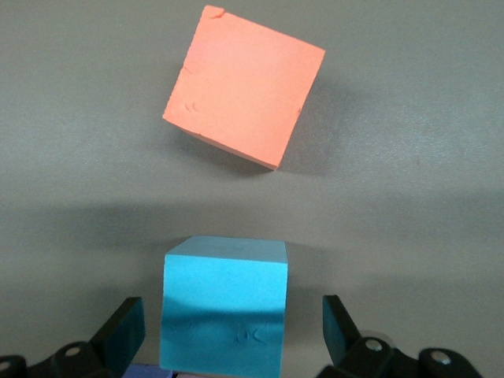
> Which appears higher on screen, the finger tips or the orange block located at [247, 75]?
The orange block located at [247, 75]
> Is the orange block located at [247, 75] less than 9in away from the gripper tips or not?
Yes
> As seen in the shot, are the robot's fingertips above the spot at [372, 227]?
No
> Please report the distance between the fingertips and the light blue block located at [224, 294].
18mm
